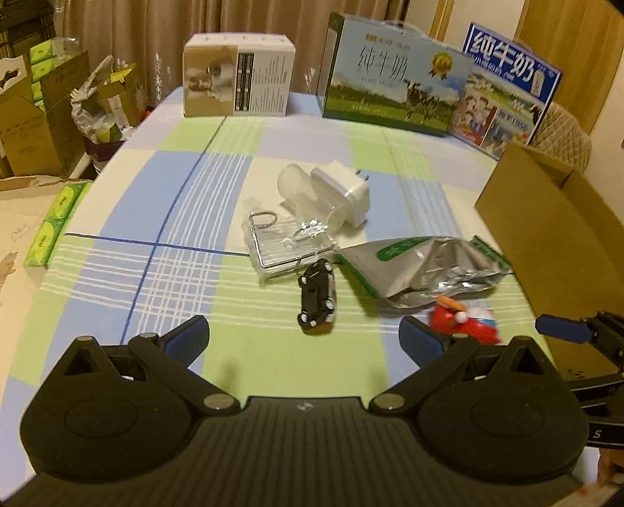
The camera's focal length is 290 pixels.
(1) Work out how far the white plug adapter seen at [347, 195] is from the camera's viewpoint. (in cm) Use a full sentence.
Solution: The white plug adapter seen at [347, 195] lies at roughly 27.0 cm from the camera.
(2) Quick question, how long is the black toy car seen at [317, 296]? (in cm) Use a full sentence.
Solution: The span of the black toy car seen at [317, 296] along its longest direction is 6.3 cm.
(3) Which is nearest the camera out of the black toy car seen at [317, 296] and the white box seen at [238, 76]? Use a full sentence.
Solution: Comparing how far the black toy car seen at [317, 296] and the white box seen at [238, 76] are from the camera, the nearer is the black toy car.
